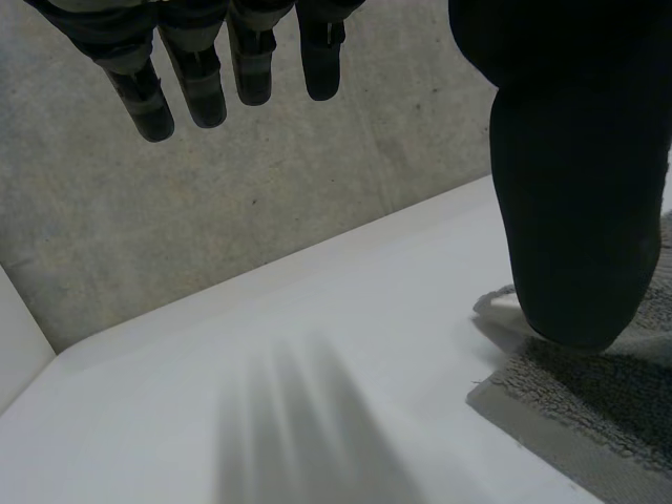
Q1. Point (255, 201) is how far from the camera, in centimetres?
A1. 64.5 cm.

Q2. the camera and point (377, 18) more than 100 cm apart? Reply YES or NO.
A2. NO.

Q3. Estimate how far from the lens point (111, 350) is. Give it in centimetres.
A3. 53.7 cm.

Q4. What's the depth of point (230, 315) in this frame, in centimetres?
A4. 52.2 cm.

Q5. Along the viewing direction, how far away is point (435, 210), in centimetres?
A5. 64.8 cm.

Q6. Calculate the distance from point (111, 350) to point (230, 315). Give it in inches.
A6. 6.6 in.

